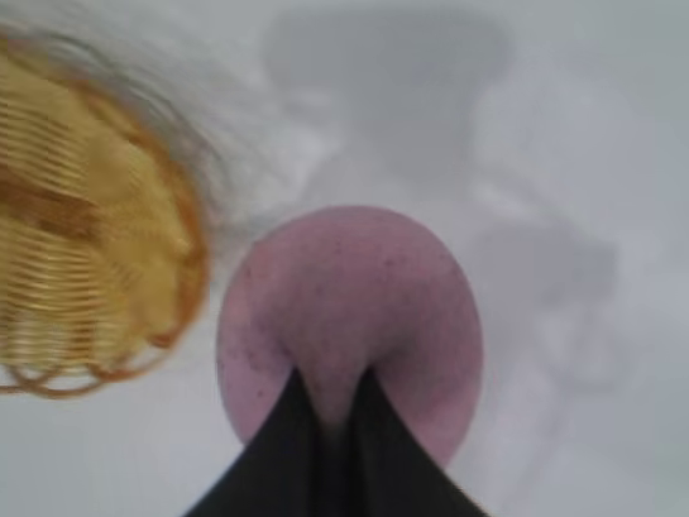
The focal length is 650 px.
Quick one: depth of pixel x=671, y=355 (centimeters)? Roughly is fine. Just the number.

24

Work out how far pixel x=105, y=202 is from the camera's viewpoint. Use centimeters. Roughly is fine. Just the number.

23

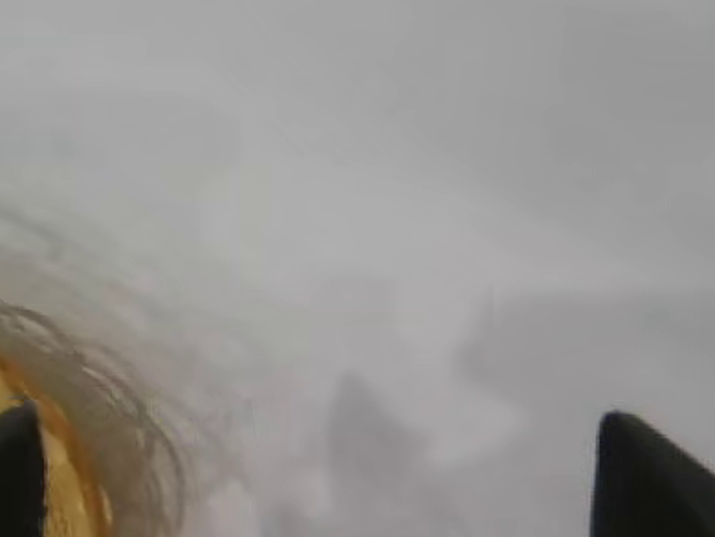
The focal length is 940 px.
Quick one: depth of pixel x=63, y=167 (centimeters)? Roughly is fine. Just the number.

29

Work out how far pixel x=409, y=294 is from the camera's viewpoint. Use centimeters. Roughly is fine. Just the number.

25

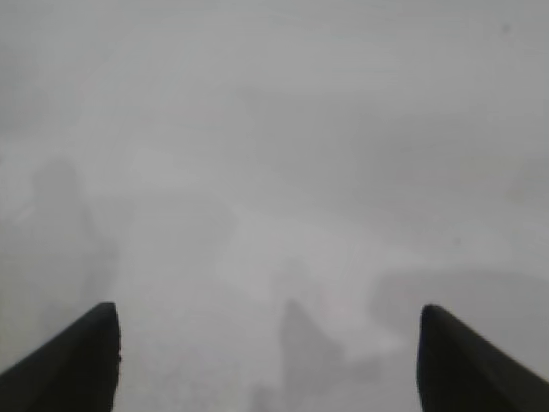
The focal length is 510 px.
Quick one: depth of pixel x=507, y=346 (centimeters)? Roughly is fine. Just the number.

21

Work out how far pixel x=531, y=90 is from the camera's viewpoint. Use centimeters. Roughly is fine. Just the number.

24

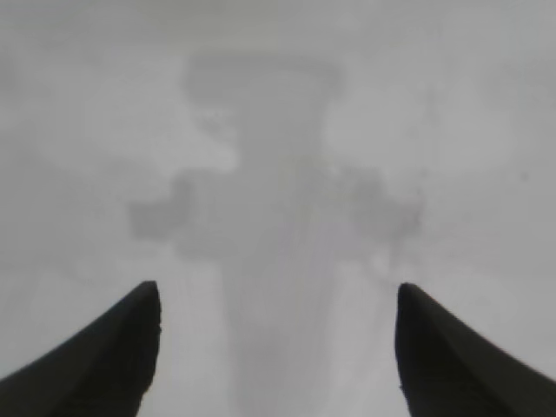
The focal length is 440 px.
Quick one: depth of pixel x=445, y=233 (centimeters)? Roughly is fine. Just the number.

25

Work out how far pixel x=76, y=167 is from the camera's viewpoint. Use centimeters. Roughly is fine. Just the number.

23

